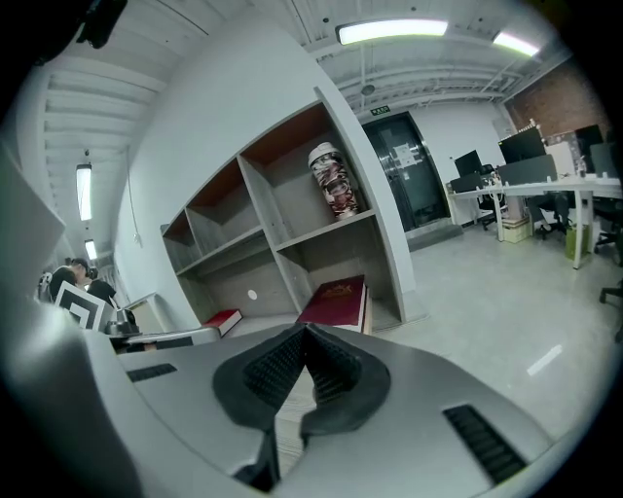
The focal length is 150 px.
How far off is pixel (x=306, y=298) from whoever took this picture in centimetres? 42.2
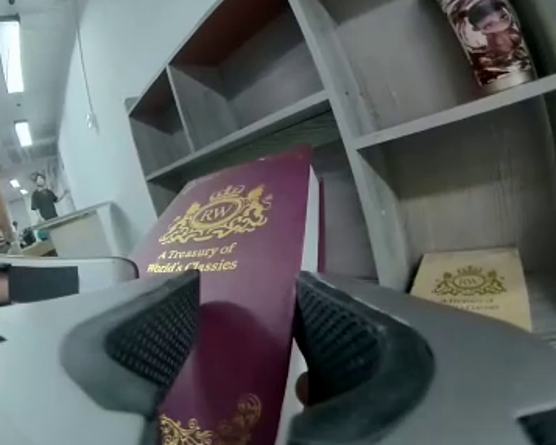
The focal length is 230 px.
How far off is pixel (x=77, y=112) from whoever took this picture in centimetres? 144.1
